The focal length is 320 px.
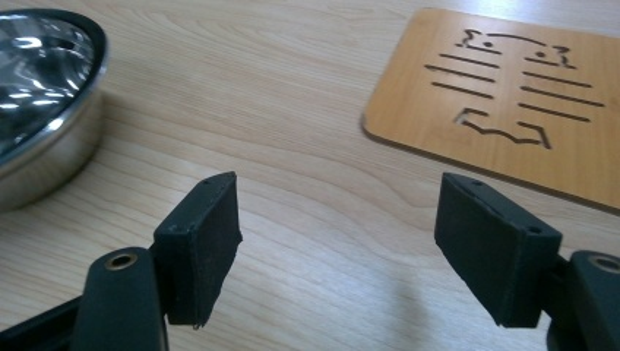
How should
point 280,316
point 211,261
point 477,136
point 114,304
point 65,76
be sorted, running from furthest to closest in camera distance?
point 65,76
point 477,136
point 280,316
point 211,261
point 114,304

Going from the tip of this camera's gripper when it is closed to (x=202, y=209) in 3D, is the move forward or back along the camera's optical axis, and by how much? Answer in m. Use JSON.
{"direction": "back", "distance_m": 0.039}

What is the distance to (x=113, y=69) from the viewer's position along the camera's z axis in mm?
219

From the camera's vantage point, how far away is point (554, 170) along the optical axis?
14.9 centimetres

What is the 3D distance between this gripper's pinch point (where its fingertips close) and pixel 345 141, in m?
0.063

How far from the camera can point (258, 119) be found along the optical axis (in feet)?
0.600

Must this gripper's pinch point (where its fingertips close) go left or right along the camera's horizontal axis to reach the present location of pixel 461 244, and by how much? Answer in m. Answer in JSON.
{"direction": "right", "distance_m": 0.033}

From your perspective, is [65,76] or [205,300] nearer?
[205,300]

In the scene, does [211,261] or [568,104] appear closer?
[211,261]

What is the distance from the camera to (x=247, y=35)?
0.234 meters

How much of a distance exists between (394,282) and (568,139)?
0.119 meters

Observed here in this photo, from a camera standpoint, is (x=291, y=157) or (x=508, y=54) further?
(x=508, y=54)

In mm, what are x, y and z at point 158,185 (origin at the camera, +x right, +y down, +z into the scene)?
(-76, 5, 160)

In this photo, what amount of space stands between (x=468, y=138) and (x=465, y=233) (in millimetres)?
94

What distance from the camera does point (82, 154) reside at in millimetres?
161

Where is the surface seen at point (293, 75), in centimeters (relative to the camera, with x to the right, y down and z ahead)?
(-1.0, -6.4, 20.4)

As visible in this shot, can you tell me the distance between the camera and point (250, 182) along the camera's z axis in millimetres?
157

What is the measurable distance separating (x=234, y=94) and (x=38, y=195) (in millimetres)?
113

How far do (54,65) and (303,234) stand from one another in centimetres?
17.7

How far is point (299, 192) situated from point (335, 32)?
13.8cm

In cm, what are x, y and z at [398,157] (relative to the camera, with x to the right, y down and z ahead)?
(4.5, -0.9, 16.2)

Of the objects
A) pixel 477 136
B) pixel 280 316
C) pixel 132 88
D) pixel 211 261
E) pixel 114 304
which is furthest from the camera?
pixel 132 88

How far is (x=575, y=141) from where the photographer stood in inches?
6.19

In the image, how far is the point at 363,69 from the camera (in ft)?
0.670

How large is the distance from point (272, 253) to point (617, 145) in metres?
0.174

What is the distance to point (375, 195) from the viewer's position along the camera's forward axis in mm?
149

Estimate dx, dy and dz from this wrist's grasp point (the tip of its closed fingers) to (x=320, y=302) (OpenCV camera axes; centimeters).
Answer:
(-0.4, 4.3, 1.0)
